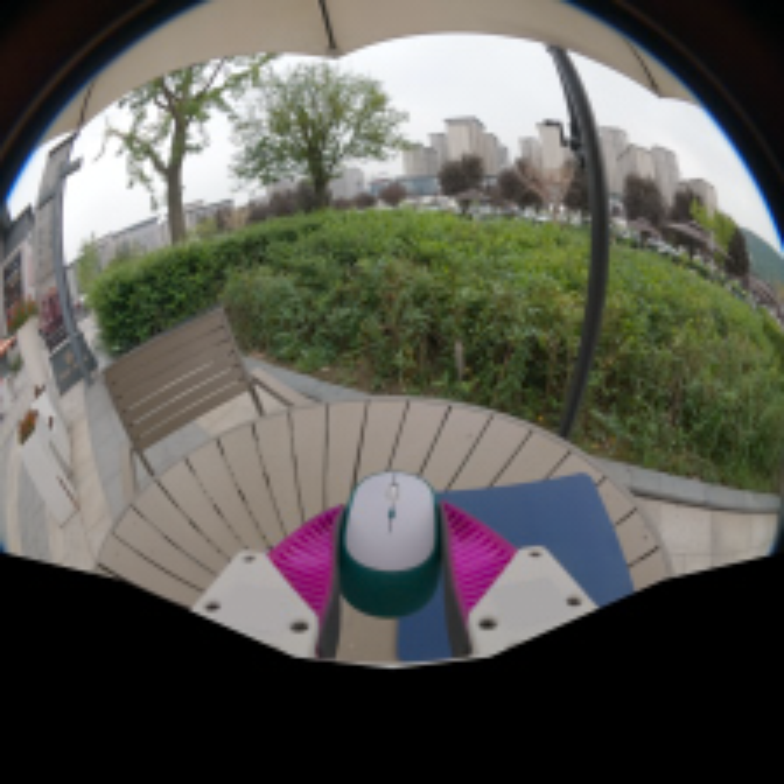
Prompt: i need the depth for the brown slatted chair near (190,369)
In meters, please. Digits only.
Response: 0.790

